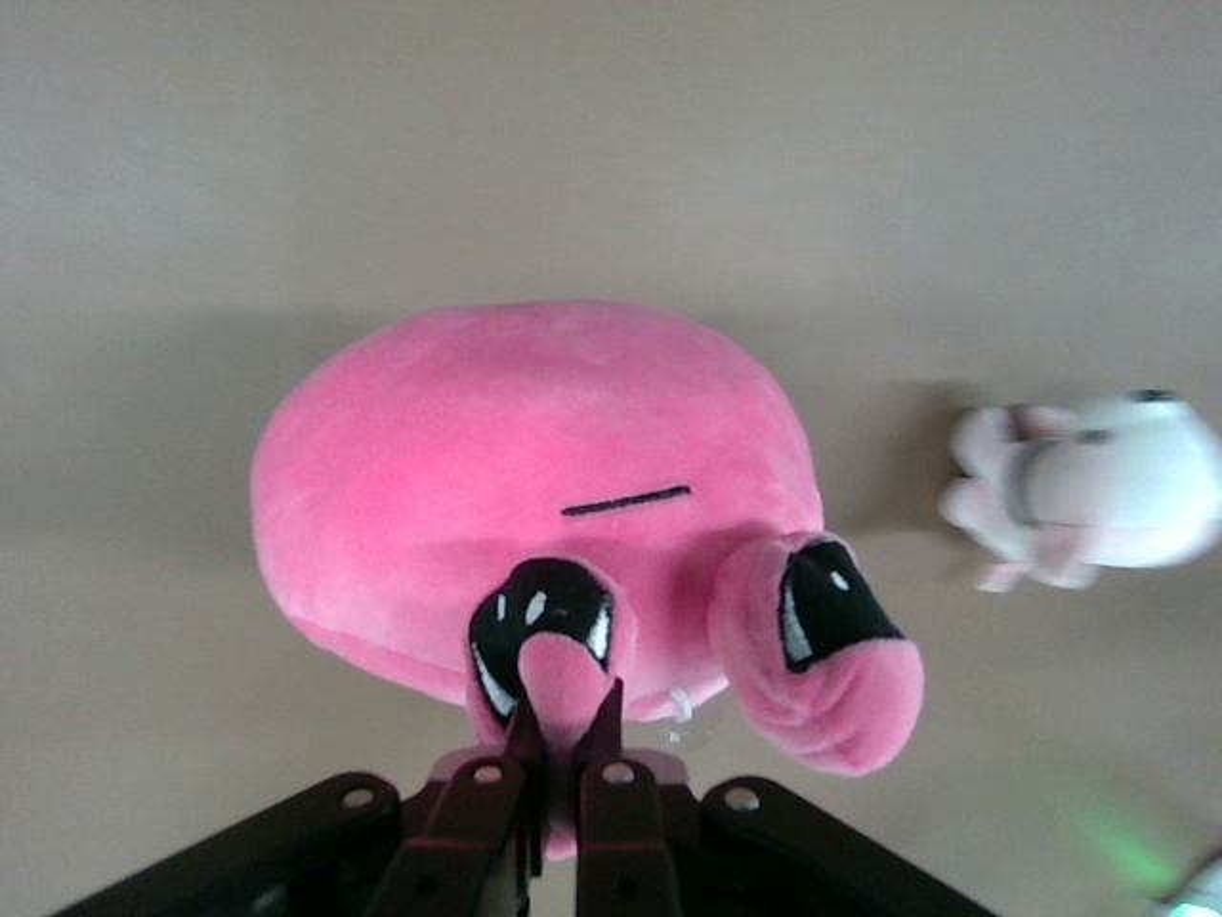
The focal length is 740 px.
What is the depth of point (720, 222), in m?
0.479
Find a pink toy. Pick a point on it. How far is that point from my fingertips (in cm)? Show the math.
Where the fingertips would meet: pixel (570, 746), depth ≈ 16.4 cm
Pink toy: pixel (545, 501), depth ≈ 18.7 cm
Ahead = object depth - fingertip depth = 18.7 - 16.4 = 2.3 cm
Right of the fingertips ≈ -0.8 cm
Down from the fingertips ≈ -5.4 cm
Straight-line distance = sqrt(ahead^2 + right^2 + down^2) = sqrt(2.3^2 + (-0.8)^2 + (-5.4)^2) = 5.9 cm
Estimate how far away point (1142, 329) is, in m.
0.589
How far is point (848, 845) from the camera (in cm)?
10.0
